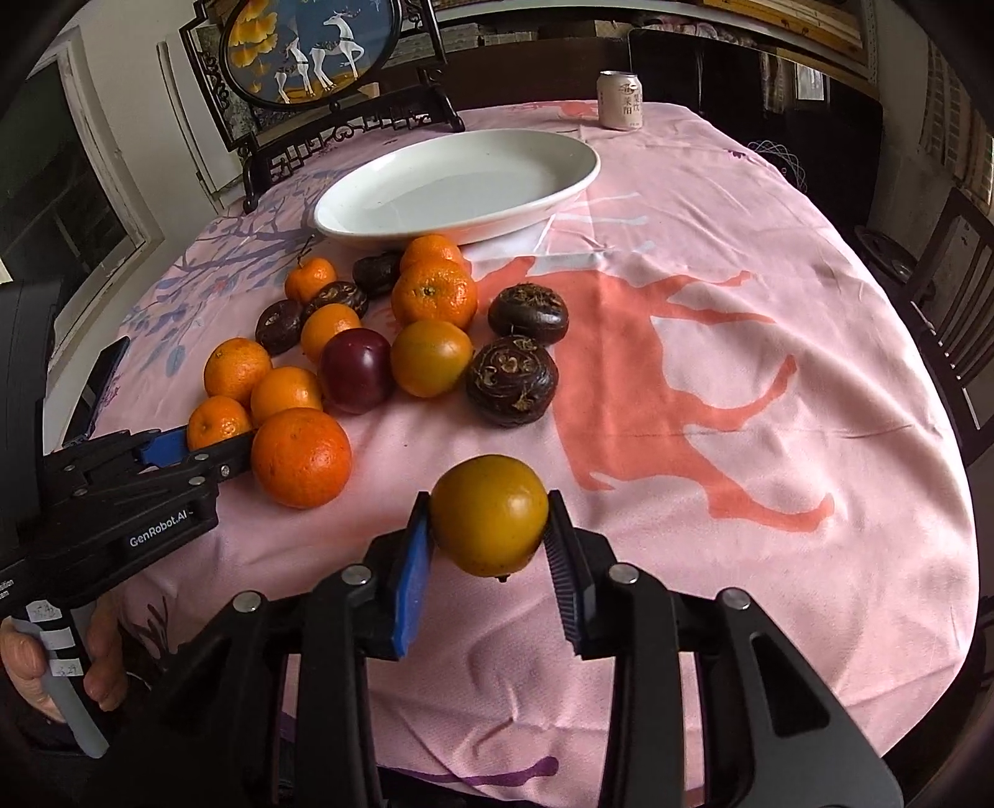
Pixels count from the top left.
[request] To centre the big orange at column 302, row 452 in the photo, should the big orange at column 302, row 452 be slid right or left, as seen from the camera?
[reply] Right.
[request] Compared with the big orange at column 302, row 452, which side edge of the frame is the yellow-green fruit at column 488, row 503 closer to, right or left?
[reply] Right.
